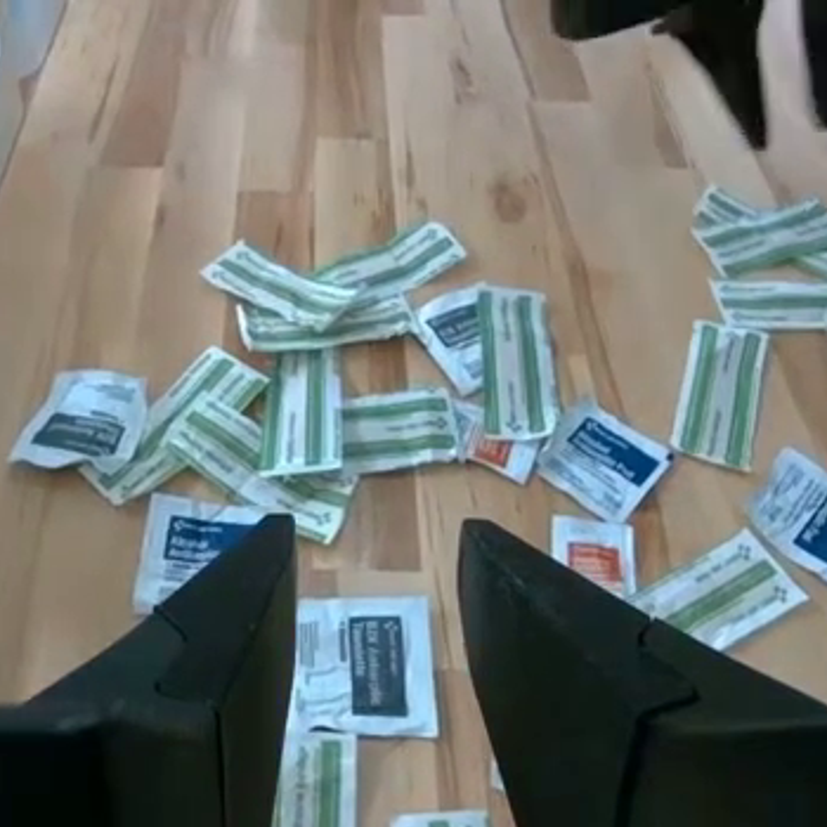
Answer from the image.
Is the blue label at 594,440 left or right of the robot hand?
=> Right.
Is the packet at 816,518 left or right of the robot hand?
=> Right.
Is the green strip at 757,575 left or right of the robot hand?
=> Right.
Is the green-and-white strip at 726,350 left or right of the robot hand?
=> Right.
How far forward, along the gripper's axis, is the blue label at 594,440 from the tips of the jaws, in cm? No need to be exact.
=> 22cm.
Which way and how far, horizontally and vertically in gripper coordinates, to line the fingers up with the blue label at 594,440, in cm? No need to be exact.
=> Right 11cm, down 6cm.
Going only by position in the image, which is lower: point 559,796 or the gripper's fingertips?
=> Point 559,796.
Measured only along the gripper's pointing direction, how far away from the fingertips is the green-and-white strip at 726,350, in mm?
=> 267mm.
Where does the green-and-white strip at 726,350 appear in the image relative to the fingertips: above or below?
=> Above.
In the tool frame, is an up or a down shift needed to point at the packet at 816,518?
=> Down.
